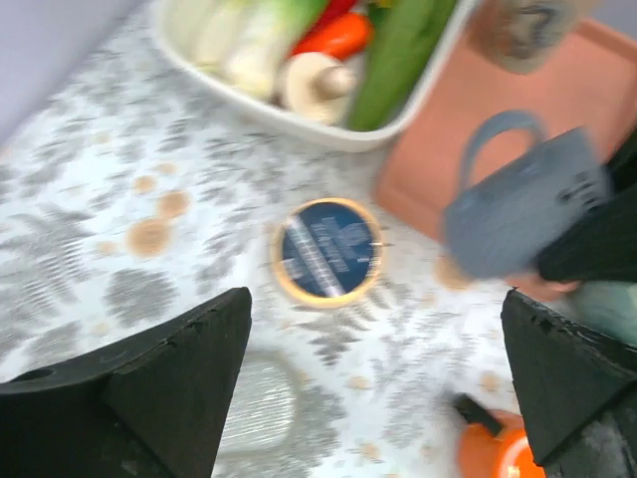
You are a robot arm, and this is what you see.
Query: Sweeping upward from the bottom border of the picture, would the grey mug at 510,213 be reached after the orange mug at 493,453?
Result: yes
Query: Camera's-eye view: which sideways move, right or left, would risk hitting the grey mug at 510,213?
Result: right
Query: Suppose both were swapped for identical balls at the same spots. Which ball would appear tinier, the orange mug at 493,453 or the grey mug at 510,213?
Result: the orange mug
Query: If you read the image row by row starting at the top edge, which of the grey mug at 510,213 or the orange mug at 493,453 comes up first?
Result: the grey mug
